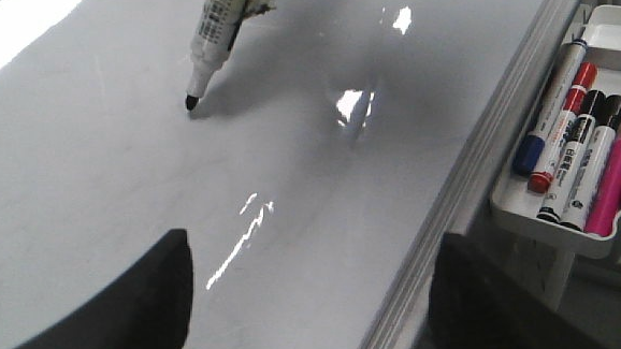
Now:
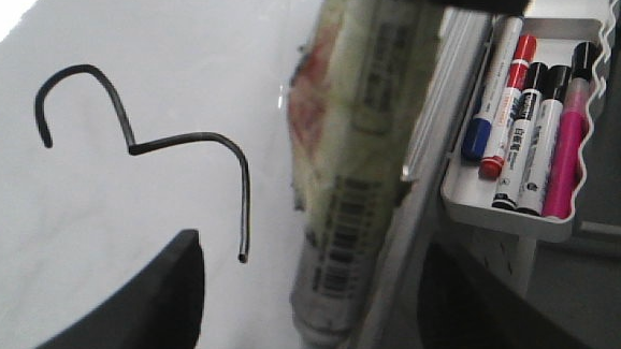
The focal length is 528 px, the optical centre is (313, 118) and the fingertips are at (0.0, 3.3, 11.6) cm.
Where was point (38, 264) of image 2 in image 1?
[178, 193]
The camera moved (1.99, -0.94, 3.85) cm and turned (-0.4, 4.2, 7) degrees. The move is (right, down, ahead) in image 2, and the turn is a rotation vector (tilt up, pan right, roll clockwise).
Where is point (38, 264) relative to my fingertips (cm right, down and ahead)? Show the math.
Match in image 1: (178, 193)
Lens distortion: small
With the camera's turn undone = (178, 193) rotated by (0.4, -4.2, -7) degrees = (146, 209)
Disparity in x = 146 - 38 = 108 px
Pixels from centre = 146 - 313 = -167 px
Depth = (focal length · move right - pixels from centre · move ahead) / disparity = (528 · 1.99 - (-167) · 3.85) / 108 = (1050.72 - (-642.95)) / 108 = 1693.67 / 108 = 15.7 cm
Right of the camera = (x - centre x) · depth / focal length = (38 - 313) · 15.7 / 528 = -8.2 cm
Down from the camera = (y - centre y) · depth / focal length = (264 - 118) · 15.7 / 528 = 4.3 cm
Offset = (right, down, depth) - fingertips = (-8.2, 4.3, 15.7) - (0.0, 3.3, 11.6) = (-8.2, 1.0, 4.1) cm
Between the fingers? no
